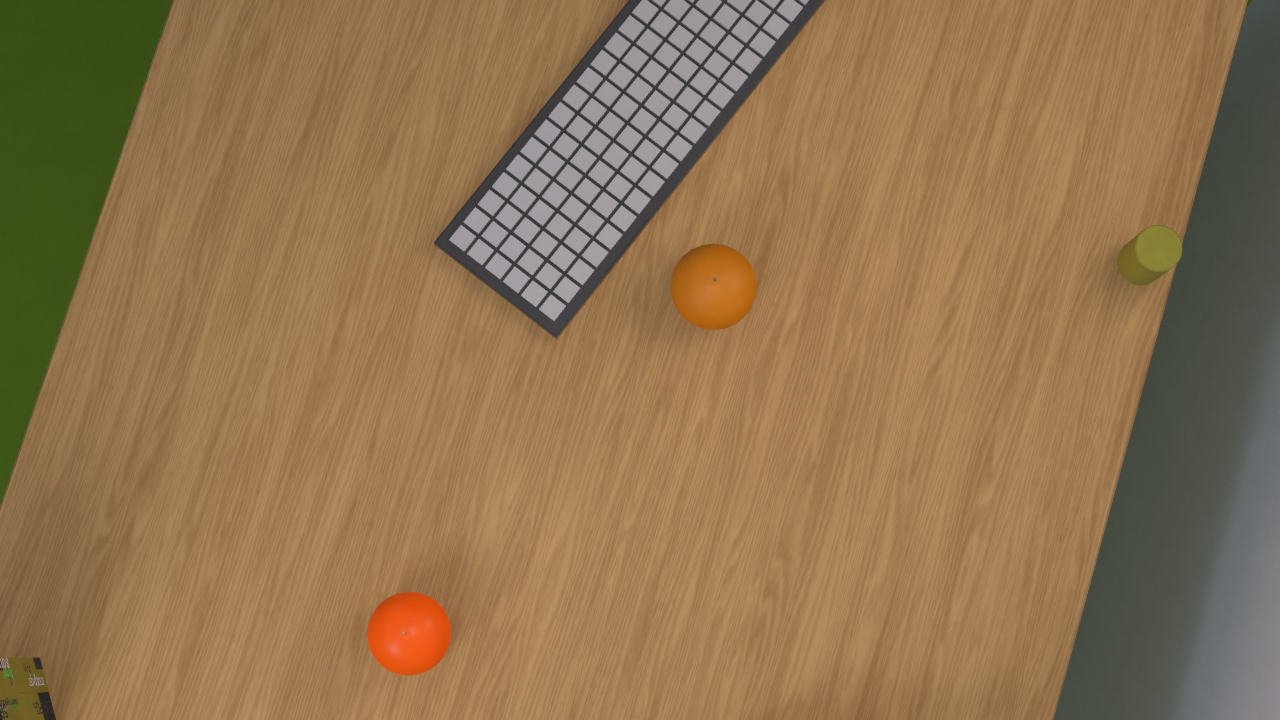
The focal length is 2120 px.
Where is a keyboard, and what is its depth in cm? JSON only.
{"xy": [615, 147], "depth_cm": 177.3}
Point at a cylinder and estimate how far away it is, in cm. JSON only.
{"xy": [1149, 255], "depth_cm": 170.9}
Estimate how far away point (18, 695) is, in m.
1.642
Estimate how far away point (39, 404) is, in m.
1.761
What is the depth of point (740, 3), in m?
1.790
